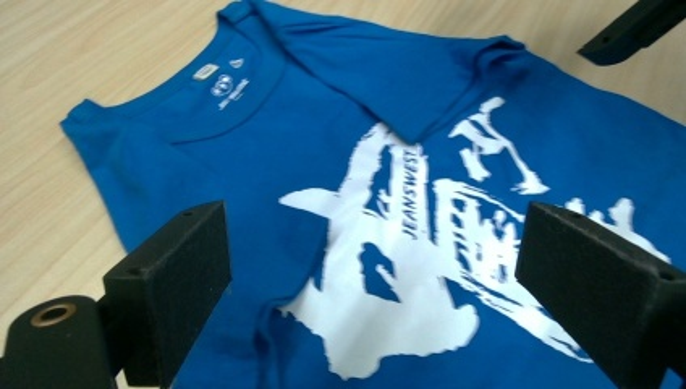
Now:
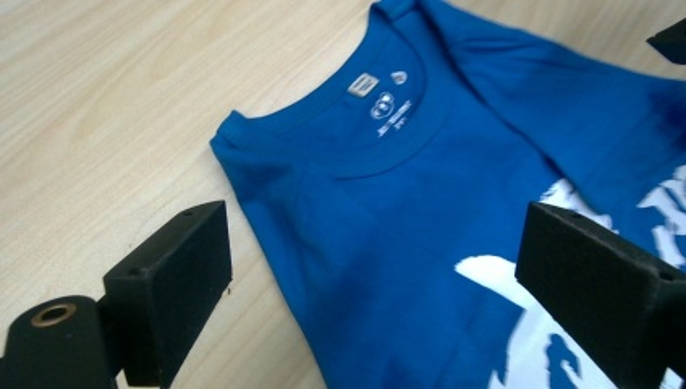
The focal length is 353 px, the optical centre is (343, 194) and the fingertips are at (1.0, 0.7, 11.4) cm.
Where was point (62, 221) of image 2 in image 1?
out of view
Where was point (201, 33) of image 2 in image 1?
[72, 50]
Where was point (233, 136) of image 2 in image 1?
[83, 118]
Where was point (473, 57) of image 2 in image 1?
[295, 39]
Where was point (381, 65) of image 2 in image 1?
[224, 56]
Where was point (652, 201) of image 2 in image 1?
[460, 131]
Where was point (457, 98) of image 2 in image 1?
[286, 72]
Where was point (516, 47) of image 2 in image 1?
[332, 28]
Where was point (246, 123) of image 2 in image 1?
[101, 110]
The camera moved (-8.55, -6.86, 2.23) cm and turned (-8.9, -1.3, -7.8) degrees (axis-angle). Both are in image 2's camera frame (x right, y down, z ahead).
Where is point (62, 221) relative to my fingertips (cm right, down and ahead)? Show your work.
Match in image 1: out of view, so can't triangulate
Depth by eye ≈ 17.2 cm
Right of the camera ≈ -13.9 cm
Down from the camera ≈ 1.3 cm
From the fingertips = (right, down, depth) - fingertips = (-13.9, 1.3, 17.2) - (1.0, 0.7, 11.4) = (-14.9, 0.6, 5.8) cm
Would the fingertips close on that exact spot? no
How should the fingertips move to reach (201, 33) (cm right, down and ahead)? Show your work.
Match in image 1: (72, 50)
Lens distortion: small
With the camera's turn undone = (72, 50) rotated by (8.9, 1.3, 7.8) degrees = (89, -54)
Parallax in x = 89 - 201 = -112 px
Pixels from centre = 89 - 343 = -254 px
Depth = (focal length × move right - pixels from centre × move ahead) / parallax = (353 × (-8.55) - (-254) × 2.23) / (-112) = (-3018.15 - (-566.42)) / (-112) = -2451.73 / (-112) = 21.9 cm
Right of the camera = (x - centre x) × depth / focal length = (201 - 343) × 21.9 / 353 = -8.8 cm
Down from the camera = (y - centre y) × depth / focal length = (33 - 194) × 21.9 / 353 = -10.0 cm
From the fingertips = (right, down, depth) - fingertips = (-8.8, -10.0, 21.9) - (1.0, 0.7, 11.4) = (-9.8, -10.7, 10.5) cm
Would the fingertips close on that exact spot? no
